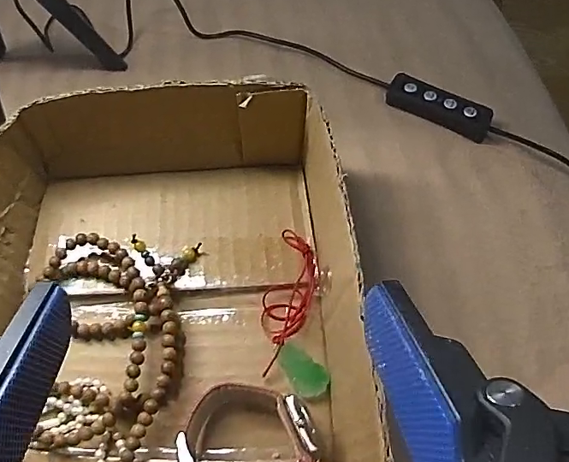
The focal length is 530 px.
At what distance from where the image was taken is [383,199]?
29.4cm

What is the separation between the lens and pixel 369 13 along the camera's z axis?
0.384m

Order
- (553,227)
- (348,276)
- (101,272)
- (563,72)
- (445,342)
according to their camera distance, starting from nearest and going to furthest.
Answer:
(445,342), (348,276), (101,272), (553,227), (563,72)

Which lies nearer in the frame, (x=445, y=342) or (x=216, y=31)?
(x=445, y=342)

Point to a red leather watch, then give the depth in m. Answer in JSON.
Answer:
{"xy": [253, 455], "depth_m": 0.220}

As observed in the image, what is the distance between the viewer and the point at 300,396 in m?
0.235

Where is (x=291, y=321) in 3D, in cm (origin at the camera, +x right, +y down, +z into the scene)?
(0.4, 4.4, 25.2)

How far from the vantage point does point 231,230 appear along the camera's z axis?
279mm

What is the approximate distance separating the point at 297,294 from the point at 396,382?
0.160 meters

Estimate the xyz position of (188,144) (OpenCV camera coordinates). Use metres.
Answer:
(-0.053, -0.048, 0.284)

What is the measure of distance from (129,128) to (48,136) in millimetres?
48

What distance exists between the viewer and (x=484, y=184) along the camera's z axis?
0.976 ft

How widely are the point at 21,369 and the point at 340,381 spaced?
157mm

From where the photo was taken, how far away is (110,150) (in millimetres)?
282

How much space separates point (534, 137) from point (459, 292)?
0.129 metres

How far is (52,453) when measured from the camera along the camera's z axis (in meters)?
0.215

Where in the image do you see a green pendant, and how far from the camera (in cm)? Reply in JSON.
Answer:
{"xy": [309, 370], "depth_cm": 23.9}

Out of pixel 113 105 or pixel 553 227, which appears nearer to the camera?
pixel 113 105

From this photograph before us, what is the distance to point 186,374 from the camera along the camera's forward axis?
23.9 centimetres
